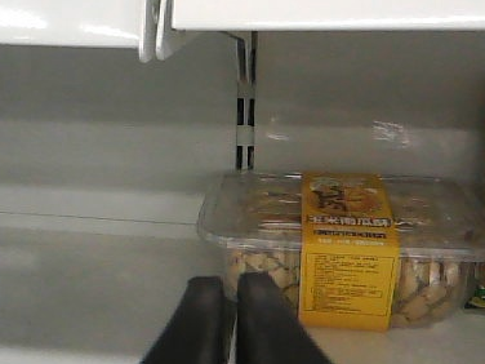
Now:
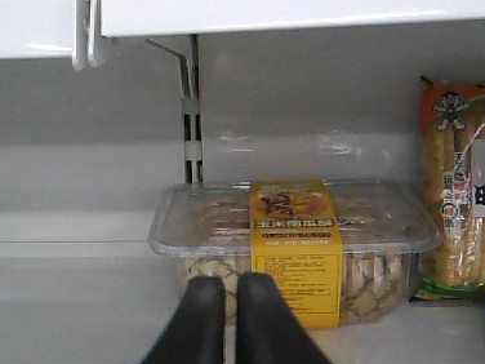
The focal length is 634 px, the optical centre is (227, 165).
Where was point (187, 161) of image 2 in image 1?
[238, 147]
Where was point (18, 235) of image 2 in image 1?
[66, 209]
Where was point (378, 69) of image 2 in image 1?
[446, 62]
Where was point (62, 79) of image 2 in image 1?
[117, 56]
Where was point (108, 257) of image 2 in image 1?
[153, 237]
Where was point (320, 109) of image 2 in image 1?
[381, 100]
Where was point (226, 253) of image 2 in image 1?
[275, 247]
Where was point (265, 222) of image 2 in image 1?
[317, 217]
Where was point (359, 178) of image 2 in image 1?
[417, 175]
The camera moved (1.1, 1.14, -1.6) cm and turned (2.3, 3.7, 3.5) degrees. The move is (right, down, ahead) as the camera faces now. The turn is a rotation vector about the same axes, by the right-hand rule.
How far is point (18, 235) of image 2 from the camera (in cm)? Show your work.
Match in image 1: (66, 209)
Lens distortion: small
Without the rotation = (66, 209) rotated by (-2.3, -3.7, -3.5) degrees = (25, 247)
Disparity in y = 247 - 235 = 12 px
Pixels from centre = 247 - 165 = 82 px
Depth = (focal length · move down - pixels from centre · move ahead) / disparity = (634 · 1.14 - 82 · (-1.6)) / 12 = (722.76 - (-131.2)) / 12 = 853.96 / 12 = 71.2 cm
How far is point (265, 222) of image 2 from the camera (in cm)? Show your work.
Match in image 1: (317, 217)
Lens distortion: small
Without the rotation = (317, 217) rotated by (-2.3, -3.7, -3.5) degrees = (280, 238)
Disparity in y = 238 - 222 = 16 px
Pixels from centre = 238 - 165 = 73 px
Depth = (focal length · move down - pixels from centre · move ahead) / disparity = (634 · 1.14 - 73 · (-1.6)) / 16 = (722.76 - (-116.8)) / 16 = 839.56 / 16 = 52.5 cm
